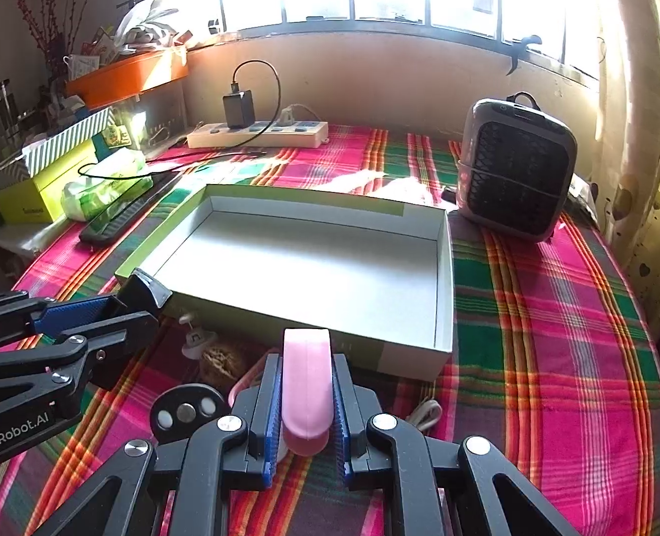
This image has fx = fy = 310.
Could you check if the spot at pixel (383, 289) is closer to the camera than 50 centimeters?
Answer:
Yes.
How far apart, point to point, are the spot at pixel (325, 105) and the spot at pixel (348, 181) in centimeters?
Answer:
29.7
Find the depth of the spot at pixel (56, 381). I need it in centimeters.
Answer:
6.4
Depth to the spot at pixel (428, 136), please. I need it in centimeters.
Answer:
52.3
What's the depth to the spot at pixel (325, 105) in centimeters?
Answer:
56.0
